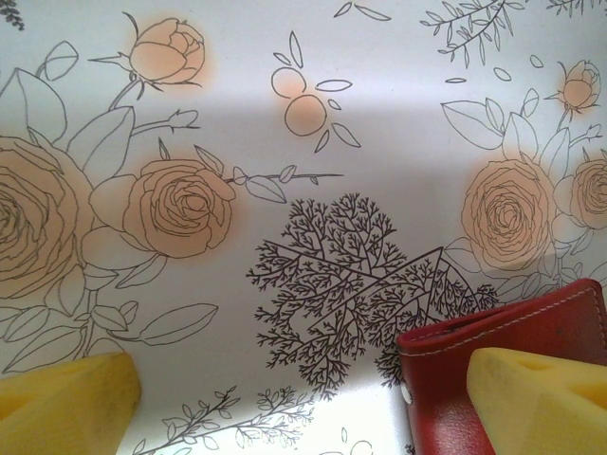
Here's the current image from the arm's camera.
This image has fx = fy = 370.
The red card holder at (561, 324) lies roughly 8 centimetres from the fingertips.
